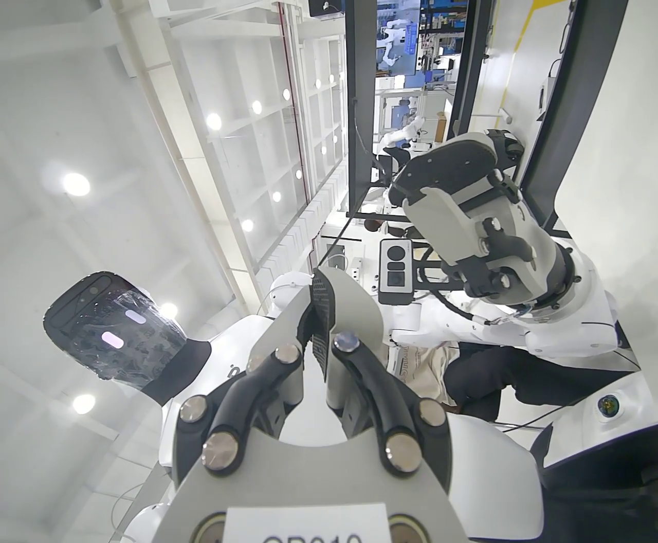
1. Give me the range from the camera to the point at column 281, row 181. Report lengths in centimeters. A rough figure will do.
About 401 centimeters from the camera.
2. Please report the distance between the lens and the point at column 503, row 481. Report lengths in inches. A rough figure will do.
Estimated at 13 inches.
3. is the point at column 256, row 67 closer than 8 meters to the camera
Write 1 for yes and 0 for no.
1
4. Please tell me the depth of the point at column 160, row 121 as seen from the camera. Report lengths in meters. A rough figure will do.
It's roughly 2.32 meters from the lens.
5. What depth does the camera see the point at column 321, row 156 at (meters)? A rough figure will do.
Depth: 4.55 meters.
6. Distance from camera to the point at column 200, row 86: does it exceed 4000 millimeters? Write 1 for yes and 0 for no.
0
